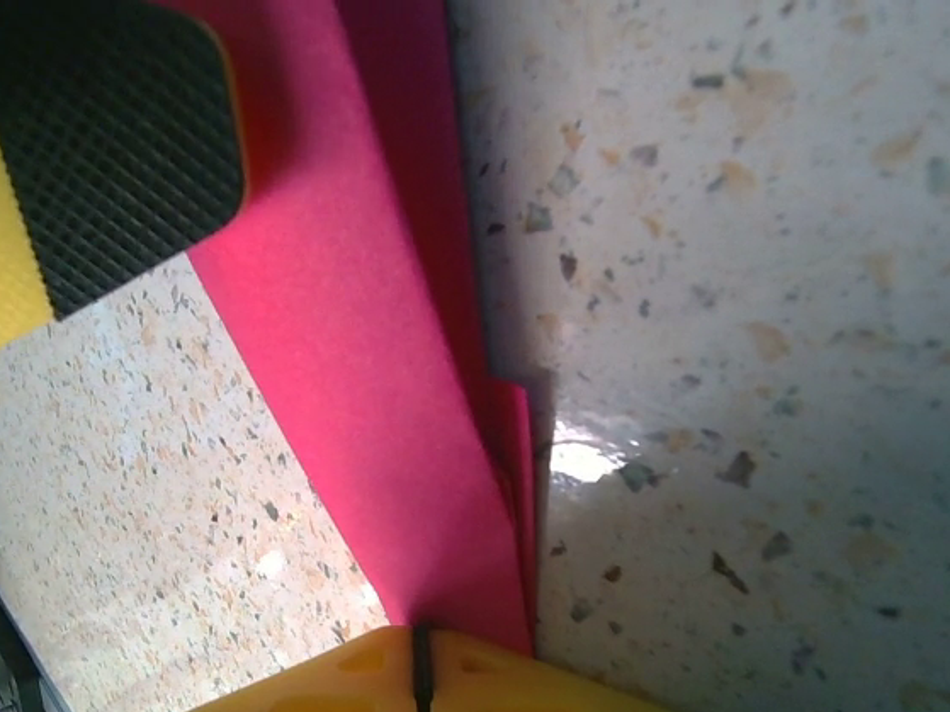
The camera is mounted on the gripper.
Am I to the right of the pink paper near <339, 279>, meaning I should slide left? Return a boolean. True
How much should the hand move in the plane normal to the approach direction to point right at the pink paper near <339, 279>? 0.010 metres to the left, 0.053 metres up.
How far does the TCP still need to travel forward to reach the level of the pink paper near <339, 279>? Roughly 0.006 metres.
